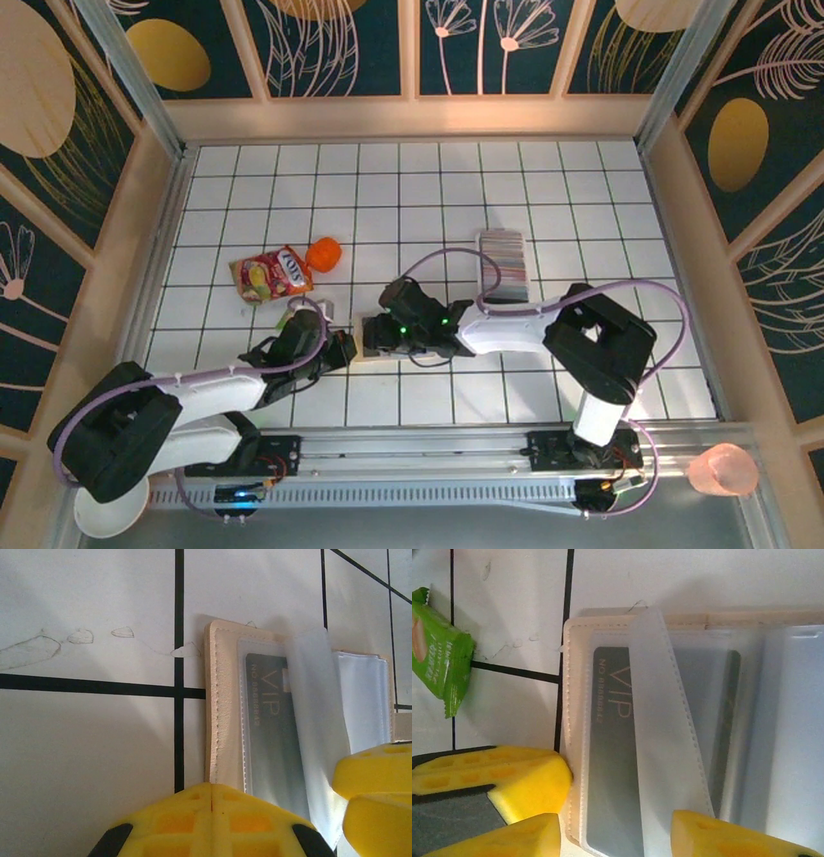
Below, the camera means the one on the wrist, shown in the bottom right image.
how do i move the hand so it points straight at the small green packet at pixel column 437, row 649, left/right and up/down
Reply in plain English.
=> Translate 0.103m left and 0.032m up.
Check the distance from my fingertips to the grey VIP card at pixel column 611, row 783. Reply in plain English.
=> About 0.027m straight-line.
